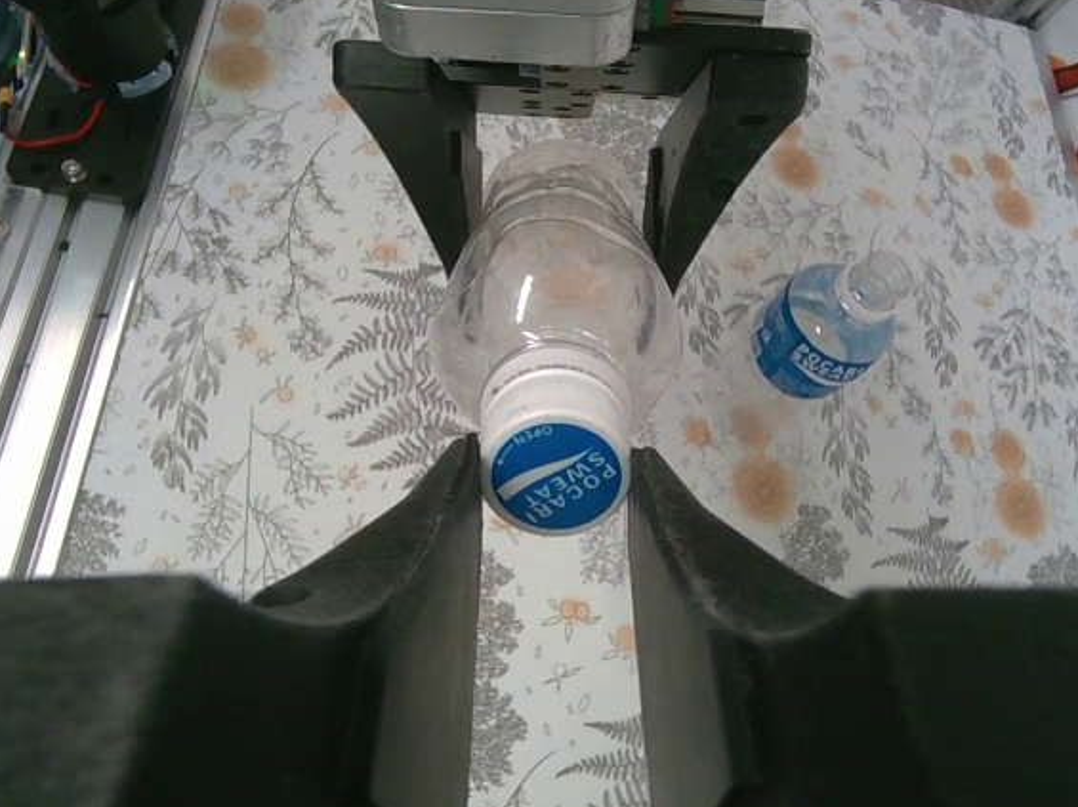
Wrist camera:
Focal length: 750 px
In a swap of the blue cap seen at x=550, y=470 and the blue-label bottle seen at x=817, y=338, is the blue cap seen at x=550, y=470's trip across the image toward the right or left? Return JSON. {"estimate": "right"}
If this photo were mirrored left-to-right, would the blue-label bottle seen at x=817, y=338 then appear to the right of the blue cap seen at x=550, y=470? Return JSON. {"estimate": "no"}
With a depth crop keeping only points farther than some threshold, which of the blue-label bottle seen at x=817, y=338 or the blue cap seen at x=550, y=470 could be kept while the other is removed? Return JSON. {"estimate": "the blue-label bottle"}
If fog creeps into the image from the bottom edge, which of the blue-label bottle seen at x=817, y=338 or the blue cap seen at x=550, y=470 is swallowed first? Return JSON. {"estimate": "the blue cap"}
